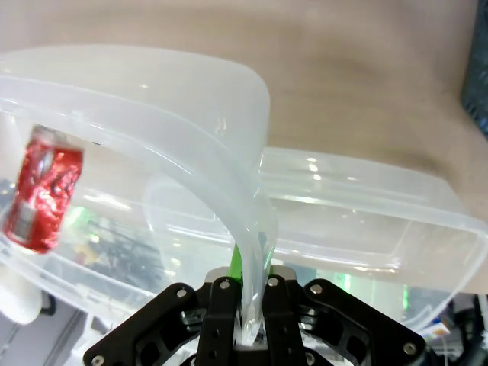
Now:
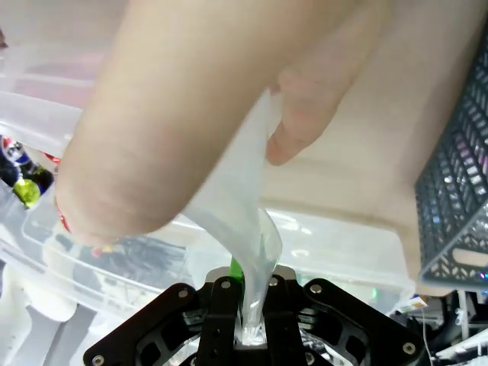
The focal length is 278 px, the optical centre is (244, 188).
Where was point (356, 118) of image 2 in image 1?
out of view
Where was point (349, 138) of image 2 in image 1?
[367, 20]
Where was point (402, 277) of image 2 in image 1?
[473, 223]
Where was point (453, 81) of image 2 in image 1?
out of view
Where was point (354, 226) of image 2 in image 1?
[388, 172]
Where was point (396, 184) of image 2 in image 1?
[437, 95]
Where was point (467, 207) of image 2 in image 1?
out of view
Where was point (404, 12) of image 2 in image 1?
out of view
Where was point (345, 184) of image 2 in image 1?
[371, 95]
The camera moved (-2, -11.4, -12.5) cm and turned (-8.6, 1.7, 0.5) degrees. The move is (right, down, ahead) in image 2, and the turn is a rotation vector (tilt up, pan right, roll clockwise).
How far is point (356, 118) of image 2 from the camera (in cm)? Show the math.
In image 1: out of view, so can't triangulate
Estimated depth ≈ 27.4 cm
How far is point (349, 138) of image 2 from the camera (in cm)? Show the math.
In image 1: (367, 20)
Lens distortion: too large to triangulate
Estimated depth ≈ 29.3 cm
